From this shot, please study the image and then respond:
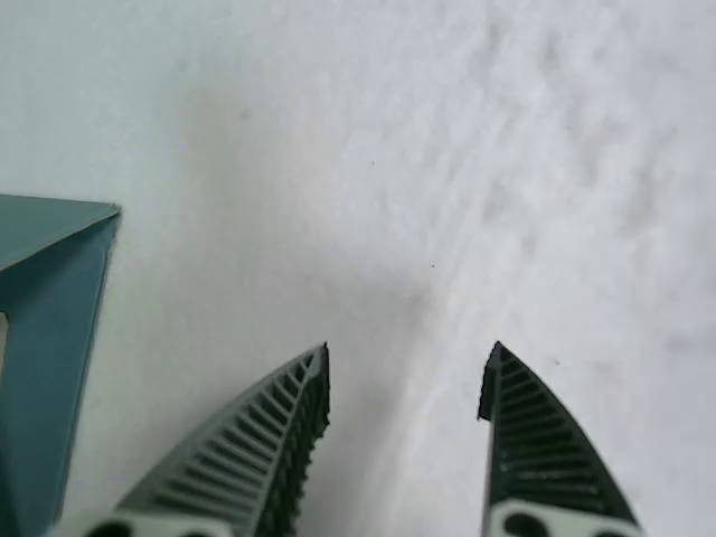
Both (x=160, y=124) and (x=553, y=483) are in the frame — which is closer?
(x=553, y=483)

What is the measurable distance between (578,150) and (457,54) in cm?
4.6

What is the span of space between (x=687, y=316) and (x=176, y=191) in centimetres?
15.4

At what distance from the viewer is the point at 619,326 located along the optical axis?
0.138 m

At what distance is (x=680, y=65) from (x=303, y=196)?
113mm

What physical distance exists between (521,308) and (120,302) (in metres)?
0.125

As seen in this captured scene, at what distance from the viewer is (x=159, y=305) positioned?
0.536ft

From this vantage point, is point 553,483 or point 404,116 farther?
point 404,116

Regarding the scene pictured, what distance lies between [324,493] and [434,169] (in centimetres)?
10.0

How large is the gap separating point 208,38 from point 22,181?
82 mm

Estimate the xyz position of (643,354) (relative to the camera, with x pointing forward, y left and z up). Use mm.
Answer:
(136, -79, -24)

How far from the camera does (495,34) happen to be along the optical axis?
152 millimetres

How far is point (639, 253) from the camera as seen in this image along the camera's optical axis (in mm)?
138

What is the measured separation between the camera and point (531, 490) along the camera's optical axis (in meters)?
0.081

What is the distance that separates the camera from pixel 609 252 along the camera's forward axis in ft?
0.459

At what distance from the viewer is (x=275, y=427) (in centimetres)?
9.8

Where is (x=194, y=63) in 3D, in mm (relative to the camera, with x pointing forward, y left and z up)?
(171, 51, 67)

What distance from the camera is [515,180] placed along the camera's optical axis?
0.147 metres

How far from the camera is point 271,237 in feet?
0.522

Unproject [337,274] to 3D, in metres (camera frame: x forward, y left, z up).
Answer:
(0.154, 0.003, -0.004)

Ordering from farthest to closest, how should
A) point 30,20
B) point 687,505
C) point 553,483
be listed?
point 30,20 > point 687,505 > point 553,483

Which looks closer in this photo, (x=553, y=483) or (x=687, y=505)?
(x=553, y=483)

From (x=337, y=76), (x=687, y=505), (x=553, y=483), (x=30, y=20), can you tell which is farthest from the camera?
(x=30, y=20)
